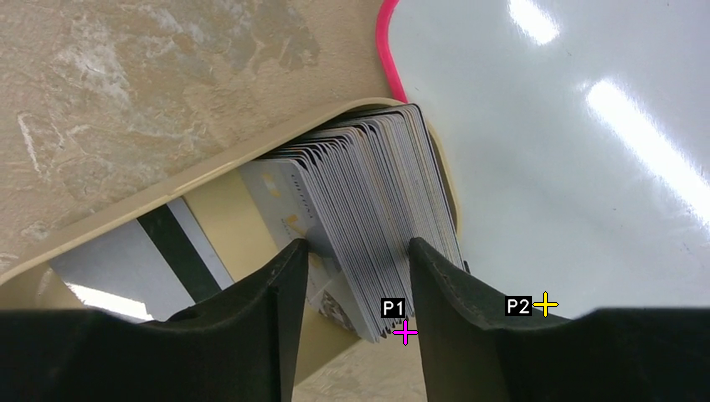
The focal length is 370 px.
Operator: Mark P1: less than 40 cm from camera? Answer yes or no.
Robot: yes
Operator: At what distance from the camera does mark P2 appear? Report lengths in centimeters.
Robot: Its depth is about 21.0 cm.
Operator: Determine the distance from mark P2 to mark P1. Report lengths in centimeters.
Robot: Roughly 8.8 cm in a straight line.
